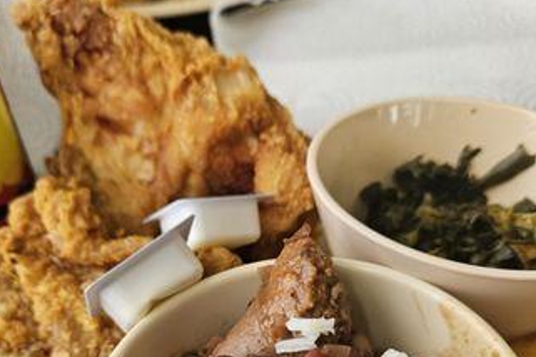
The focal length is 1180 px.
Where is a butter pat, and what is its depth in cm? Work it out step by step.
Position in the image: (214, 219)
Opposite edges: (146, 219), (259, 219)
Size in pixels = 259 − 146 = 113 px
Real size ≈ 3.6 cm
Depth = focal length × real size / size in pixels = 1180 × 3.6 / 113 = 37.6 cm
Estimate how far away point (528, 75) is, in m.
0.510
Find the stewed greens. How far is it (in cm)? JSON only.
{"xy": [476, 222], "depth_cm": 38.7}
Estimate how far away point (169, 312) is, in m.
0.345
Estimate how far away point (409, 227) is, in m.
0.393
